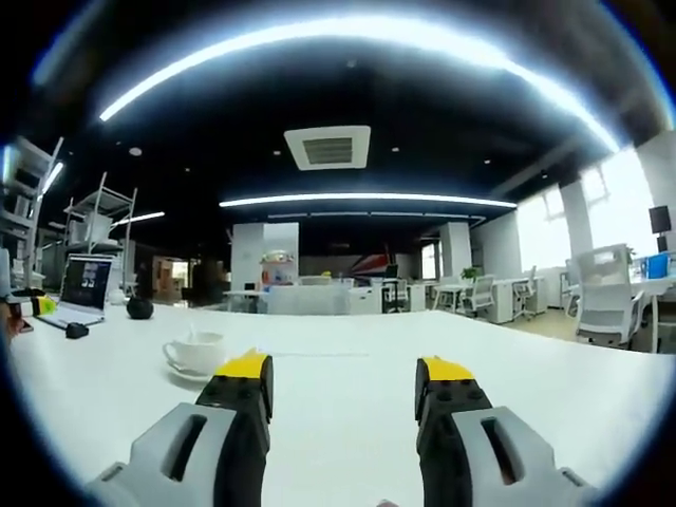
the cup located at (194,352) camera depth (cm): 27
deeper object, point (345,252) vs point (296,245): point (345,252)
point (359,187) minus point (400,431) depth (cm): 361
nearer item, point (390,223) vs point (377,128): point (377,128)
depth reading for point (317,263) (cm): 491
